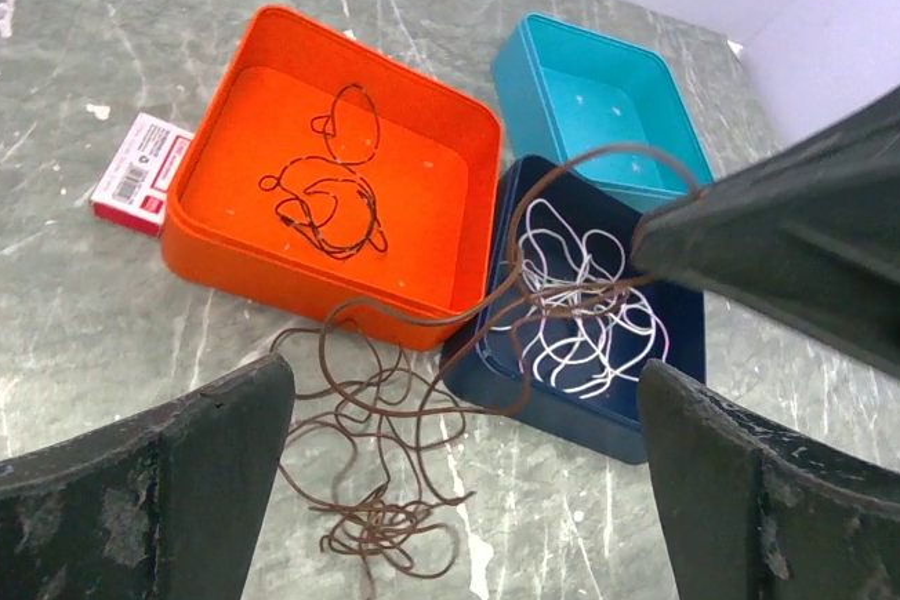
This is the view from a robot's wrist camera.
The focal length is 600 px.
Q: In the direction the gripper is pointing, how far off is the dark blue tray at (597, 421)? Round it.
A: 4in
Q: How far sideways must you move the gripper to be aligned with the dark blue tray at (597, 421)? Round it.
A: right 3in
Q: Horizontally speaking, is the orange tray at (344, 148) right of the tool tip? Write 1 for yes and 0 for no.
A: 0
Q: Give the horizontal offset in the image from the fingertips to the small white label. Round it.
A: left 8in
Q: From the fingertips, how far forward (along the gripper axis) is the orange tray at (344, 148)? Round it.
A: 11in
